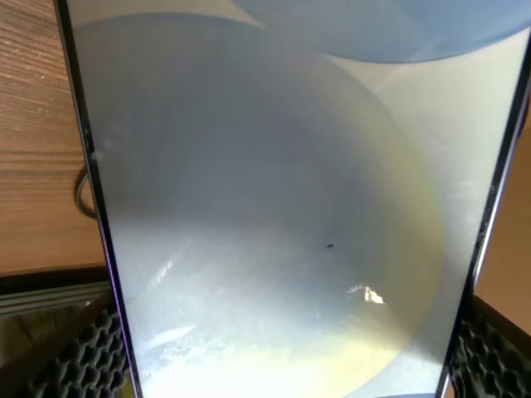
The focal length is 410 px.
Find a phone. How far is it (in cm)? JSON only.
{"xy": [299, 77], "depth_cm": 6.6}
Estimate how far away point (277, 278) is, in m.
0.08
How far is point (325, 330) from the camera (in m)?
0.09
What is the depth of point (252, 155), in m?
0.07
